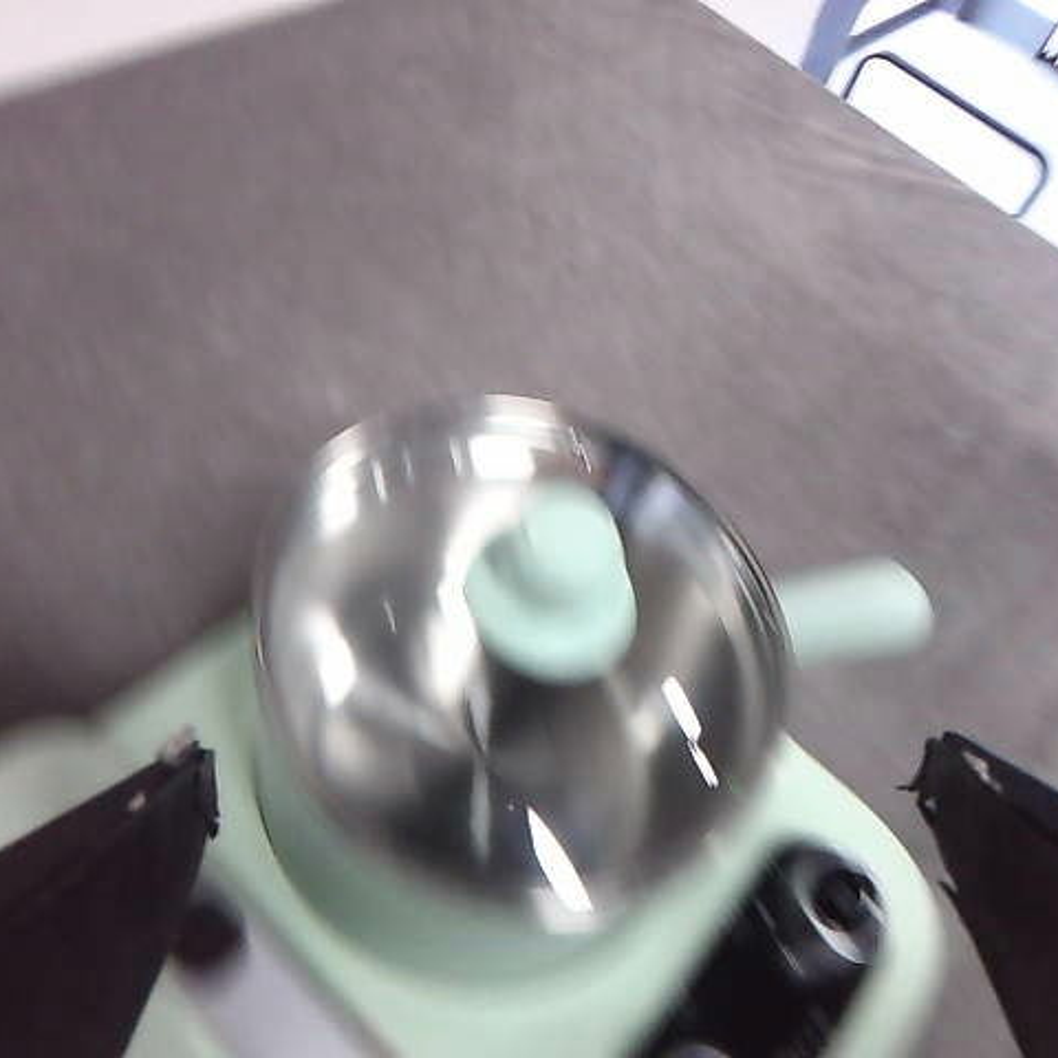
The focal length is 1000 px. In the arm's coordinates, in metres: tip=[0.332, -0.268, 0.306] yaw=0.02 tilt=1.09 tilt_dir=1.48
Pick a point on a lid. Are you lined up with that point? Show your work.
Lid: at (536, 640)
Where the gripper would land if it went straight down: below the image
Error right in the image ≈ 0.012 m
Error up in the image ≈ 0.096 m
Image right, in the arm's axes = (cos(yaw), sin(yaw)) = (cos(0.02), sin(0.02)) = (1.000, 0.020)
Image up, in the arm's axes = (-sin(yaw), cos(yaw)) = (-0.020, 1.000)
Move = error right · image right + error up · image up = 0.012 · (1.000, 0.020) + 0.096 · (-0.020, 1.000) = (0.010, 0.096) m
New position = tip + move = (0.332, -0.268) + (0.010, 0.096) = (0.342, -0.172) m
Length of the move = √(0.010² + 0.096²) = 0.097 m
Lined up (within 0.02 m)? 0.097 ≥ 0.02, so no
